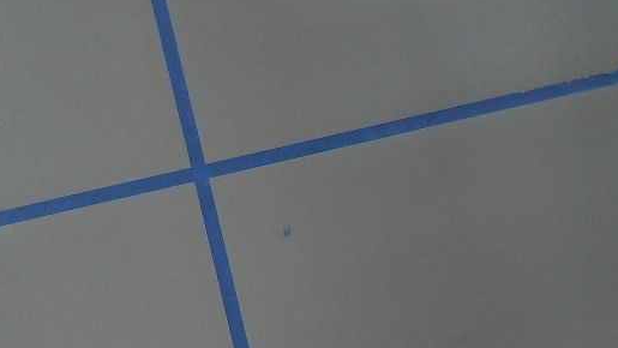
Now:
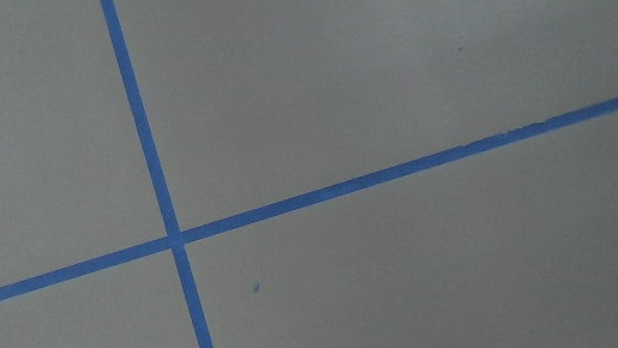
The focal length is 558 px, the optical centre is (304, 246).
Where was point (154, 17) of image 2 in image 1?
out of view
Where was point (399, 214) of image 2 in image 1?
[449, 161]
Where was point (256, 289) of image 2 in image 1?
[286, 234]
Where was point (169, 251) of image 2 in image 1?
[192, 184]
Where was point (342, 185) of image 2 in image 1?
[390, 124]
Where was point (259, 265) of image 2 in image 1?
[292, 207]
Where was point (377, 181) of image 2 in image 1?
[428, 123]
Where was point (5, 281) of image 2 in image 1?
[6, 205]
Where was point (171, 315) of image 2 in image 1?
[191, 255]
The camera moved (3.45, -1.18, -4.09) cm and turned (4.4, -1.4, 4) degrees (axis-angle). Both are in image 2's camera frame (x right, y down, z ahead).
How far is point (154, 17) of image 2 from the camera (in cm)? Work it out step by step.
In image 1: out of view, so can't triangulate
Depth by eye ≈ 44.8 cm
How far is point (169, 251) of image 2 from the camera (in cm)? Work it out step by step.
In image 1: (192, 184)
Lens distortion: small
Without the rotation = (192, 184) rotated by (-4.4, 1.4, -4) degrees = (204, 235)
Parallax in x = 204 − 169 = 35 px
Pixels from centre = 204 − 304 = -100 px
Depth = (focal length × move right − pixels from centre × move ahead) / parallax = (558 × 3.45 − (-100) × (-4.09)) / 35 = (1925.1 − 409) / 35 = 1516.1 / 35 = 43.3 cm
